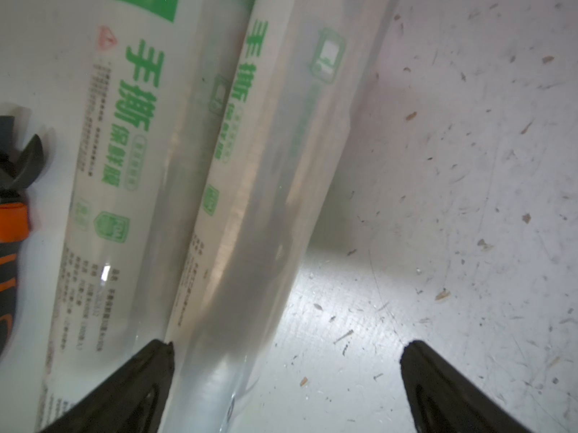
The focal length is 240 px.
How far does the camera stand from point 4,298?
0.134m

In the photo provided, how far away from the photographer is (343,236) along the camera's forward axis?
0.130 m

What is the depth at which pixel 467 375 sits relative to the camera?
142 mm

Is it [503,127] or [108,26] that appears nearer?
[108,26]

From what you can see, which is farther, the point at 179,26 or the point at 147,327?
the point at 147,327

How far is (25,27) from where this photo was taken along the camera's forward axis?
11.7 cm

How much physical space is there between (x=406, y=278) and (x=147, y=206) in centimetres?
12.9

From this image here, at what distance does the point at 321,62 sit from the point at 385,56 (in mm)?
63

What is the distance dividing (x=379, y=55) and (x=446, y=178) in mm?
65

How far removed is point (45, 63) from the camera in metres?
0.120

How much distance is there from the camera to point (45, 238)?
5.39 inches

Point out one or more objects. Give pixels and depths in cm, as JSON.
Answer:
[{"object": "silvery-white roll", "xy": [253, 188], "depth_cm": 8.2}]

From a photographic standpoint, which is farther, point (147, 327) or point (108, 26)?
point (147, 327)

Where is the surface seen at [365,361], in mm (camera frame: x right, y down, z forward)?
(45, 80, 143)

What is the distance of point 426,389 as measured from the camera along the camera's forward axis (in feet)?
0.266

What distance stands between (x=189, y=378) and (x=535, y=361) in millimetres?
186

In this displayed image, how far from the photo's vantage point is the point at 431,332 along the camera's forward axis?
13.8 centimetres

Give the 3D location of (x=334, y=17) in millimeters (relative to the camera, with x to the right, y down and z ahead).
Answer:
(13, -52, 68)
